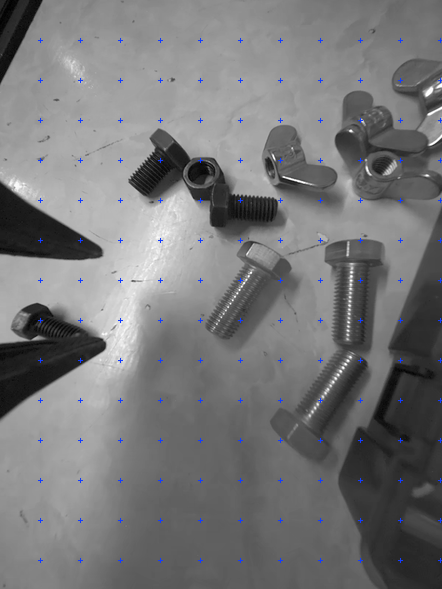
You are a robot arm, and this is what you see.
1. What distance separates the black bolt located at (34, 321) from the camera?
0.138 m
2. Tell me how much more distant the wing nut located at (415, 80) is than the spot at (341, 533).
0.026 m
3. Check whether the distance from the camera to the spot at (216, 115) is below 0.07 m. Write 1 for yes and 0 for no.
0
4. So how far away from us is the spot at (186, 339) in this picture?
0.141 m
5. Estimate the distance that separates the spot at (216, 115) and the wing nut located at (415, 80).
0.109 m
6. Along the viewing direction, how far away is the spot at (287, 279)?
0.140 m
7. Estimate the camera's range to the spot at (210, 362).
0.137 m
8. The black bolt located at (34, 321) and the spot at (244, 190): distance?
0.135 m
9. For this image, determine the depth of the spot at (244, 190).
0.152 m
